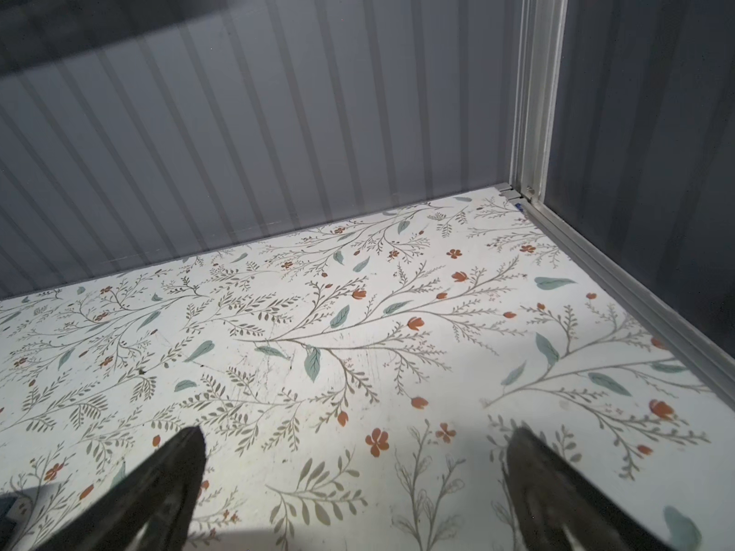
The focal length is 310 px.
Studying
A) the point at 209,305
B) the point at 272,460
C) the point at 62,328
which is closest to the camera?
the point at 272,460

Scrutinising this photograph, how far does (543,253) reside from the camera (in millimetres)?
325

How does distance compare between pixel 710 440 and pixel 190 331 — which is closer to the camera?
pixel 710 440

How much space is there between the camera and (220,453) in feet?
0.75

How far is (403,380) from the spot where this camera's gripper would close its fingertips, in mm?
156

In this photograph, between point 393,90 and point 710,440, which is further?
point 393,90

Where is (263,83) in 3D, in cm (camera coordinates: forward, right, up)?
(40.2, -13.9, 24.0)

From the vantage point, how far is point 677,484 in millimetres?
169

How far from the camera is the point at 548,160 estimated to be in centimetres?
44.8

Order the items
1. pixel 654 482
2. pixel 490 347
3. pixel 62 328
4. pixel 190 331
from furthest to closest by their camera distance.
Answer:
pixel 62 328 → pixel 190 331 → pixel 490 347 → pixel 654 482

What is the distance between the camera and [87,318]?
40.4cm

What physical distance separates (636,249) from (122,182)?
2.208 feet

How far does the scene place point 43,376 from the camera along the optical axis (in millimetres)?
332

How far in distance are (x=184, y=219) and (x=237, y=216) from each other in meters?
0.09

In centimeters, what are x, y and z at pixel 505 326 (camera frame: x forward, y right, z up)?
(26.5, 11.5, -4.0)

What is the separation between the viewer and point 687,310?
28.5 cm

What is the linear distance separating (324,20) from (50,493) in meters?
0.50

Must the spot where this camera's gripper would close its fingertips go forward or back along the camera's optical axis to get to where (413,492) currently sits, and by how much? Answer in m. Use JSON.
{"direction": "forward", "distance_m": 0.091}

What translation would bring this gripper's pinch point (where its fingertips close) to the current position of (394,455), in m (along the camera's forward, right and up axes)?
(0.109, 0.022, -0.061)

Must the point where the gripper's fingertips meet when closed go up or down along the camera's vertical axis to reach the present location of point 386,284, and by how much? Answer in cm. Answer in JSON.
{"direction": "up", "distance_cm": 4.0}

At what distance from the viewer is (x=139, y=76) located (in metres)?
0.39

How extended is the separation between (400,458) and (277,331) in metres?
0.17

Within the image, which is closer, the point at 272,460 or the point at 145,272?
the point at 272,460

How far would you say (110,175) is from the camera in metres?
0.45

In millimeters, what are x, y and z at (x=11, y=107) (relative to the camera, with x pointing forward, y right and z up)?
(394, -483, 214)

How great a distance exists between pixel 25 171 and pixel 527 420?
0.70 meters

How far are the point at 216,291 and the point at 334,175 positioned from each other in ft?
0.77
